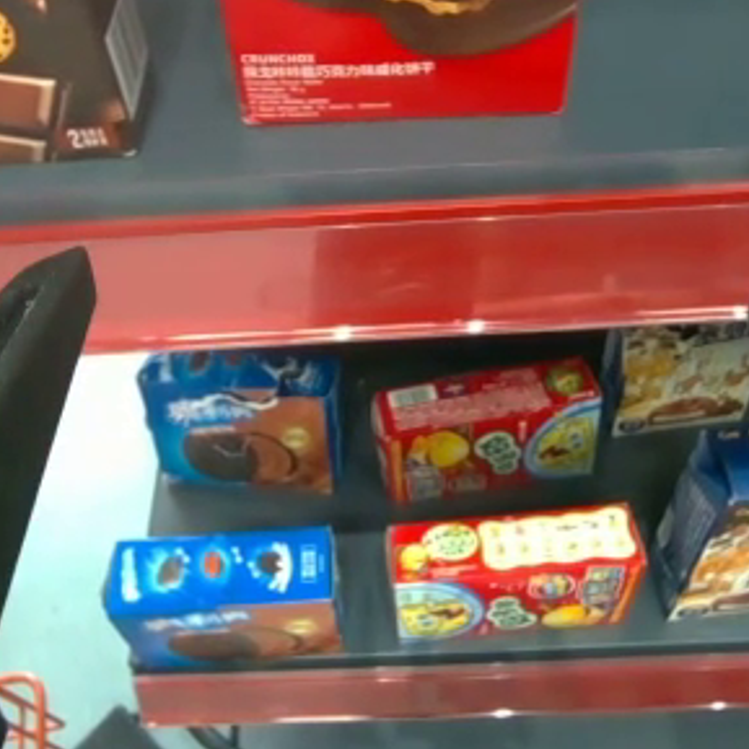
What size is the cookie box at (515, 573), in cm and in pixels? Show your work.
True size ≈ 12.9 cm
Edge pixels: (393, 585), (646, 561)
Size in the image = √((646 − 393)² + (585 − 561)²) = 254 px
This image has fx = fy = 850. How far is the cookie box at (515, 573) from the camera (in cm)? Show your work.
Distance = focal length × true size ÷ size in the image = 850 × 12.9 ÷ 254 = 43.2 cm
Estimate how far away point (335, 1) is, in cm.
19.4
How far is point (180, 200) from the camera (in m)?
0.222
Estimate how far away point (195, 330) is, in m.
0.227
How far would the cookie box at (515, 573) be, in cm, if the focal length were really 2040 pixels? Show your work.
Distance = focal length × true size ÷ size in the image = 2040 × 12.9 ÷ 254 = 103.6 cm
